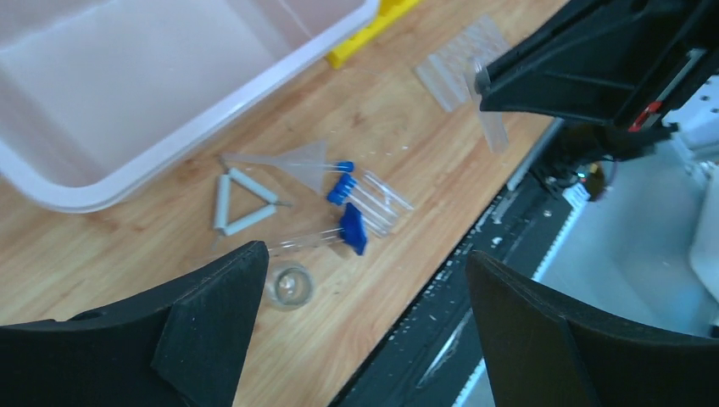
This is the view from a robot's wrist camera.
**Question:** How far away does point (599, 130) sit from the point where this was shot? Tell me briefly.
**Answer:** From the viewpoint of this photo, point (599, 130) is 515 millimetres away.

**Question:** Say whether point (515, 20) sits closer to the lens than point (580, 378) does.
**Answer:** No

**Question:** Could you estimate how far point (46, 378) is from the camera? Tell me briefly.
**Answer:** Point (46, 378) sits 52 millimetres from the camera.

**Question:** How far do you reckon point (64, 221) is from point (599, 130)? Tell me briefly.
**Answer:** A string stretched from point (64, 221) to point (599, 130) would measure 637 millimetres.

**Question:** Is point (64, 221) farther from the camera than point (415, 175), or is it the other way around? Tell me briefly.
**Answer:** Checking point (64, 221) against point (415, 175), the farther from the camera turns out to be point (415, 175).

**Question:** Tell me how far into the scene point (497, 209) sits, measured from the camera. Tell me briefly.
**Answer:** Point (497, 209) is at a depth of 515 millimetres.

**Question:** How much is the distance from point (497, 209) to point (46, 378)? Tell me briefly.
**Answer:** The segment joining point (497, 209) and point (46, 378) has a length of 518 millimetres.

